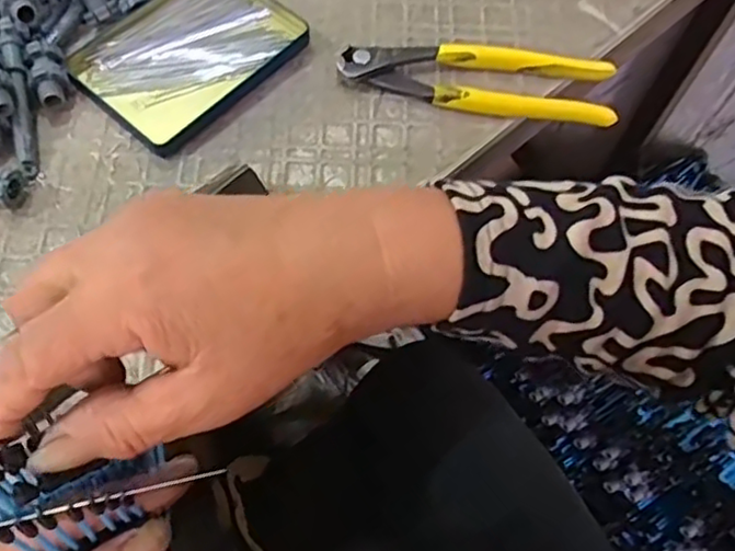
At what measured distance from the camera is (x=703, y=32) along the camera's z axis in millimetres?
710

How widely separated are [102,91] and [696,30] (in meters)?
0.584

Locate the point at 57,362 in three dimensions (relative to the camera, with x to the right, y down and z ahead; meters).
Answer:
(-0.087, 0.024, 0.188)

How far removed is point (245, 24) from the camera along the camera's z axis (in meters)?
0.445

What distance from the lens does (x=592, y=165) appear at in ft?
2.919

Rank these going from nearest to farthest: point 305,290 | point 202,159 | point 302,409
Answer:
point 305,290
point 202,159
point 302,409

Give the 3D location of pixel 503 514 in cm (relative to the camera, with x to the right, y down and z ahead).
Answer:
(10.2, 18.2, 52.1)

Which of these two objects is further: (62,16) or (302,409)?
(302,409)

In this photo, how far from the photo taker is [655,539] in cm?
78.2

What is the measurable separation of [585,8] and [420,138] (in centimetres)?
15.4

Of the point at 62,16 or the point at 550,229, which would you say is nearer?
the point at 550,229

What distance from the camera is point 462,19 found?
0.464m

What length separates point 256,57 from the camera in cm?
43.1

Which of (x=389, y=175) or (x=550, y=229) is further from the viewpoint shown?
(x=389, y=175)

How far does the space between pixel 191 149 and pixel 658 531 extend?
67.2 cm

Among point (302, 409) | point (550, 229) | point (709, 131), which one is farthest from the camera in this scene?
point (302, 409)

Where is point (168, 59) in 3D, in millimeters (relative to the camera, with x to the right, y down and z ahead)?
(-127, -136, 435)

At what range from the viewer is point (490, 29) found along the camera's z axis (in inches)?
18.11

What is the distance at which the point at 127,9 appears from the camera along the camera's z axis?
1.430ft

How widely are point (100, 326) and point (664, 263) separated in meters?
0.189

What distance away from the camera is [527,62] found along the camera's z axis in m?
0.436

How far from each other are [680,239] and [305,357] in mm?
141

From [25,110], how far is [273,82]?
0.147m
